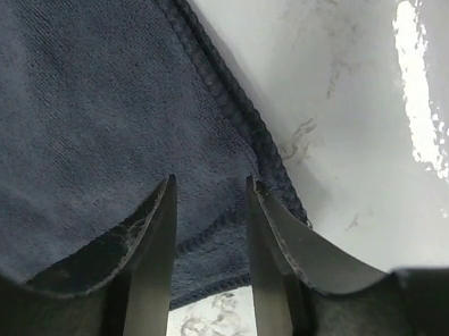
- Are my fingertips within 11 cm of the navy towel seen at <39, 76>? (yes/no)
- yes
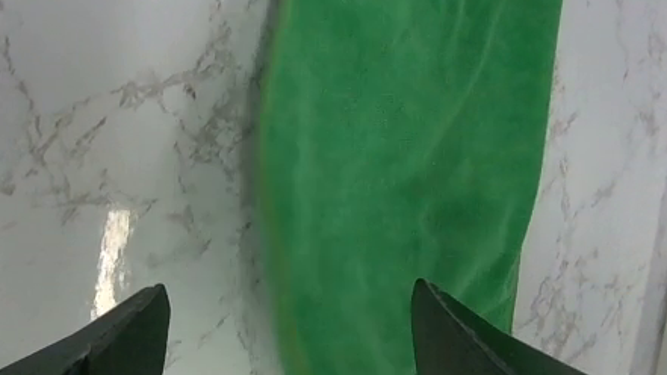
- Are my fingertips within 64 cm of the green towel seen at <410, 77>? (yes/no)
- yes
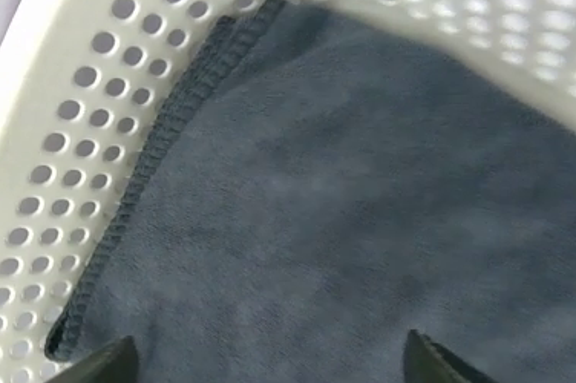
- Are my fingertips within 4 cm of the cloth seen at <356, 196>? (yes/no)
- no
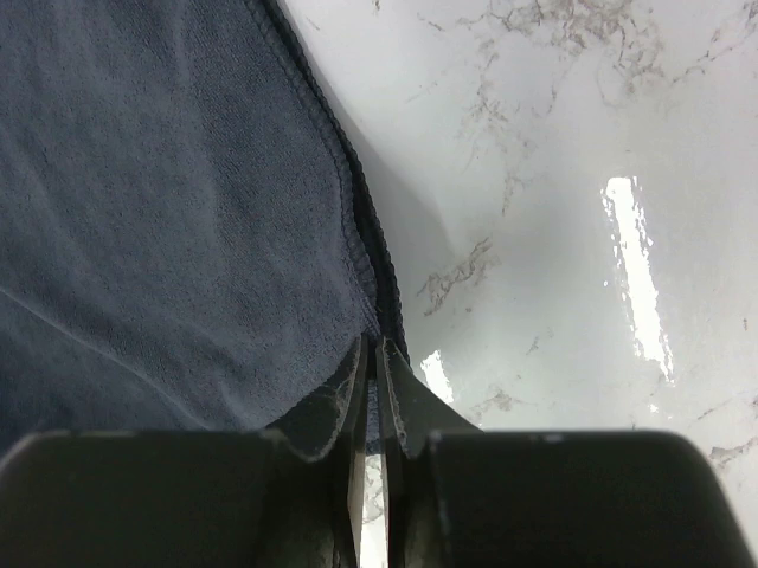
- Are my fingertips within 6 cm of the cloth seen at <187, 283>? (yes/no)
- no
